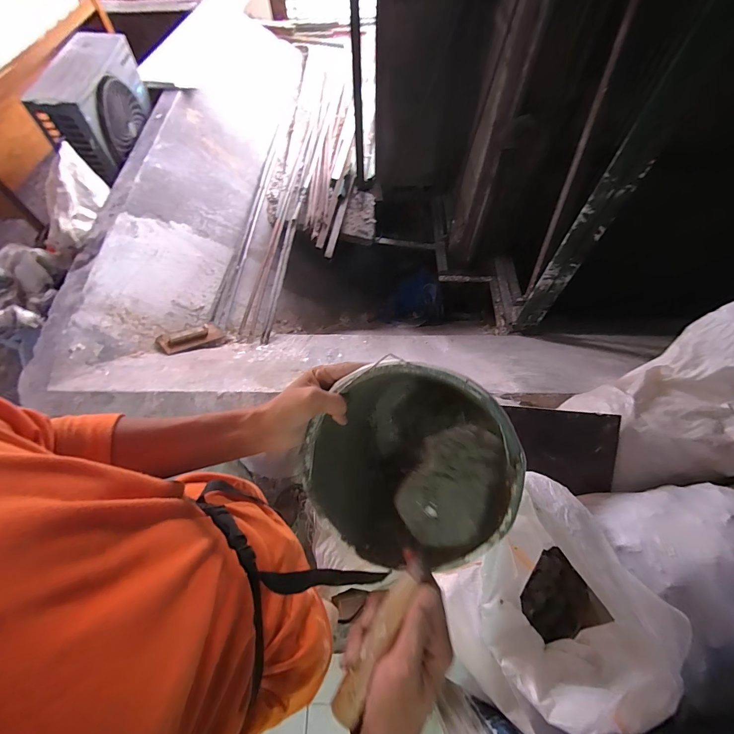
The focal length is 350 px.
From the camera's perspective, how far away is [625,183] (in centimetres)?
111.2

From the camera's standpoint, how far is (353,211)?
2349mm

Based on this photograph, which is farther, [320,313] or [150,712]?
[320,313]

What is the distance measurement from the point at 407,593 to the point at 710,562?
63.0cm

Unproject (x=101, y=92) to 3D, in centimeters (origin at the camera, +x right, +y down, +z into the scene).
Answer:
(-129.9, -134.0, 171.9)

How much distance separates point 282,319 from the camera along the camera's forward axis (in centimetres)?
204.1

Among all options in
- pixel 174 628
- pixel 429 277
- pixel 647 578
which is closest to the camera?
pixel 174 628

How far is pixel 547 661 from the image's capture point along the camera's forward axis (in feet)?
1.860

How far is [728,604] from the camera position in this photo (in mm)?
585

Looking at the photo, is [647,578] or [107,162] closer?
[647,578]

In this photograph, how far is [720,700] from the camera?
0.654m

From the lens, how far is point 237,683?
0.308 metres

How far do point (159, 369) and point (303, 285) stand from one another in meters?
1.249

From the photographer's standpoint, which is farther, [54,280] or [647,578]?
[54,280]

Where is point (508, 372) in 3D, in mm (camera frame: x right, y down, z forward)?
(513, 21, 1279)

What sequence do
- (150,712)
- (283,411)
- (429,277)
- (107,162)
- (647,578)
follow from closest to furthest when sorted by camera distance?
(150,712)
(283,411)
(647,578)
(107,162)
(429,277)

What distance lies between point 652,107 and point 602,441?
88.9cm

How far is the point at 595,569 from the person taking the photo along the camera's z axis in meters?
0.424

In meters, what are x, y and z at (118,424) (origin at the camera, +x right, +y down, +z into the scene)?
(-0.269, 0.062, 0.381)

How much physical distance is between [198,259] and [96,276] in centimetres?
46.9

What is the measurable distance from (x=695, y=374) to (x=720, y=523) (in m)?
0.334

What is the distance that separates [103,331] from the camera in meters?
1.319

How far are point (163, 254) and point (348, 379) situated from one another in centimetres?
159.9
